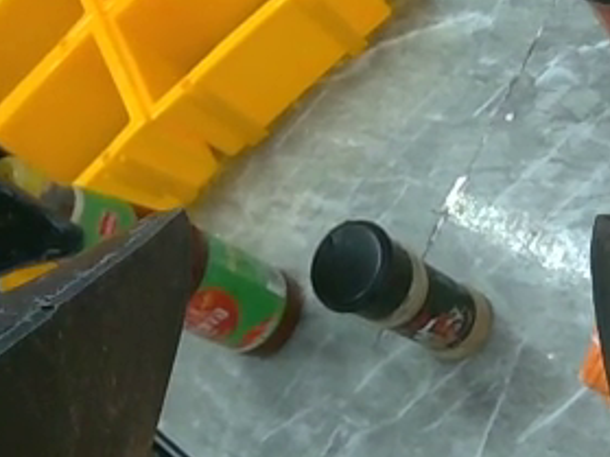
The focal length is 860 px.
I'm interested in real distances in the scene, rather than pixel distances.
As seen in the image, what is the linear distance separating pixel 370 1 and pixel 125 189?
19.3cm

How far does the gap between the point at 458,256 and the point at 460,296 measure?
0.165ft

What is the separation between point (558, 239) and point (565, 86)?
89mm

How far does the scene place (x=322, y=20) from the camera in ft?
1.705

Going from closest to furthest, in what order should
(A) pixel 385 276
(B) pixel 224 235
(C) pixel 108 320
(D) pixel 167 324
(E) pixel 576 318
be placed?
(C) pixel 108 320, (D) pixel 167 324, (A) pixel 385 276, (E) pixel 576 318, (B) pixel 224 235

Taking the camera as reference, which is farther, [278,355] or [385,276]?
[278,355]

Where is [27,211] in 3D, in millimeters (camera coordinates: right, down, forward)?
(-113, -8, 373)

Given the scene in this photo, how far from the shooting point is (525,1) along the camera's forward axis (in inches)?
19.37

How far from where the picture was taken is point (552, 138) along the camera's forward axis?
452 mm

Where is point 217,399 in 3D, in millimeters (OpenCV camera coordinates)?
(-50, 99, 530)

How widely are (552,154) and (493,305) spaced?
8.7cm

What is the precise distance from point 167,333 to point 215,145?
1.413 ft

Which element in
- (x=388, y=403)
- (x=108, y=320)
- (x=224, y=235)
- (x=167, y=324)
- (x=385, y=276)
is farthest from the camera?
(x=224, y=235)

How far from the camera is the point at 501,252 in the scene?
449mm

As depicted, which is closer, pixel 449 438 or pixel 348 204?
pixel 449 438

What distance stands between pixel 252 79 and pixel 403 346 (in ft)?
0.622

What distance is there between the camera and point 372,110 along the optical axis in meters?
0.533

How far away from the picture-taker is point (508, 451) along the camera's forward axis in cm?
41.4

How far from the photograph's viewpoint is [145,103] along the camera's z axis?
0.535 metres

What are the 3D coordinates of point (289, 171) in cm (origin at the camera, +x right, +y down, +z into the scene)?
(-0.9, -3.7, 55.7)

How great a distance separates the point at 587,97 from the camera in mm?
448

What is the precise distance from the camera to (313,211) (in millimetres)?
534

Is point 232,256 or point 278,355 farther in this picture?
point 278,355
